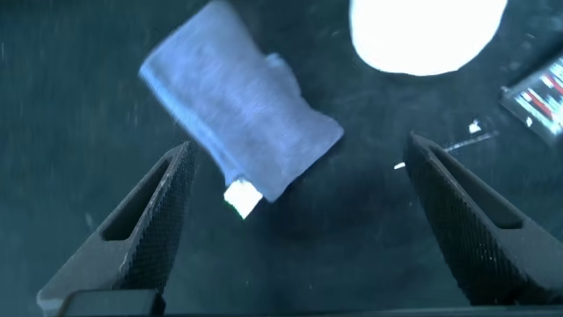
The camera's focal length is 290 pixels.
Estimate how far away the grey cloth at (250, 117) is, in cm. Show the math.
Actual span ~ 13.1 cm
Edge pixels: (176, 31), (300, 174)
Span in pixels = sqrt((300 - 176)**2 + (174 - 31)**2) = 189 px
Distance = focal length * actual span / span in pixels = 290 * 13.1 / 189 = 20.1 cm
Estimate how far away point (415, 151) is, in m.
0.111
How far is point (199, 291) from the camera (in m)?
0.264
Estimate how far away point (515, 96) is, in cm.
25.2
